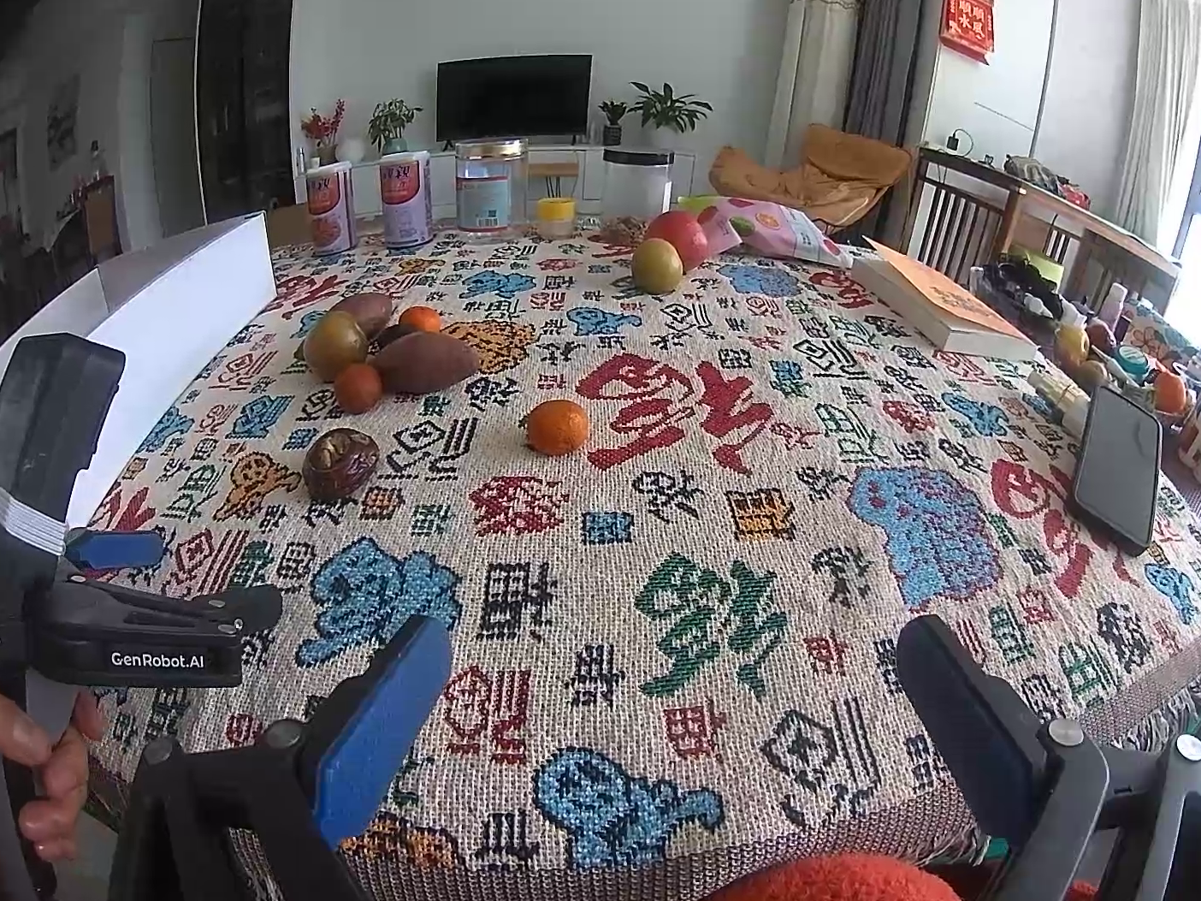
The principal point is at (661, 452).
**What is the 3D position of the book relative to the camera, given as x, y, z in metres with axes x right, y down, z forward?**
(0.270, -0.156, 0.448)

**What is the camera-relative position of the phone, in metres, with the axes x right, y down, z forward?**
(0.335, -0.001, 0.288)

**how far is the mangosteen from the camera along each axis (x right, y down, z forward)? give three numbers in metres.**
(-0.163, -0.002, 0.225)

